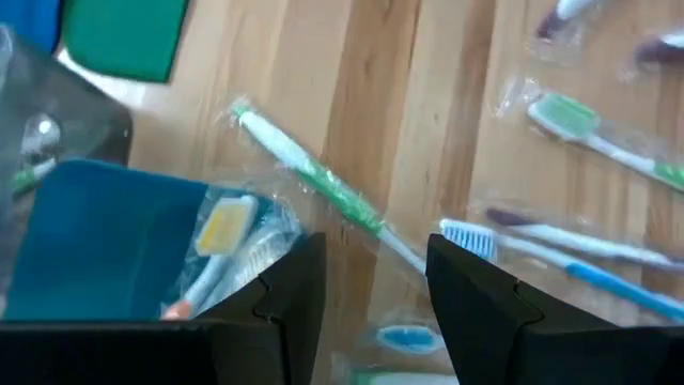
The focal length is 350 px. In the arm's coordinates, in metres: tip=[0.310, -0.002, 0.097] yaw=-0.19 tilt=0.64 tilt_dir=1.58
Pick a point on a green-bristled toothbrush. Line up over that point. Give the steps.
Green-bristled toothbrush: at (557, 111)
Going straight down, the gripper lands at: (386, 272)
Offset right in the picture ≈ 0.100 m
Offset up in the picture ≈ 0.088 m
Picture right, in the arm's axes = (cos(yaw), sin(yaw)) = (cos(-0.19), sin(-0.19)) = (0.982, -0.189)
Picture up, in the arm's axes = (-sin(yaw), cos(yaw)) = (0.189, 0.982)
Move = offset right × picture right + offset up × picture up = 0.100 × (0.982, -0.189) + 0.088 × (0.189, 0.982) = (0.115, 0.068) m
Goal = tip + move = (0.310, -0.002) + (0.115, 0.068) = (0.425, 0.066) m
Length of the move = √(0.115² + 0.068²) = 0.134 m
Already lined up (within 0.02 m)? 0.134 ≥ 0.02, so no
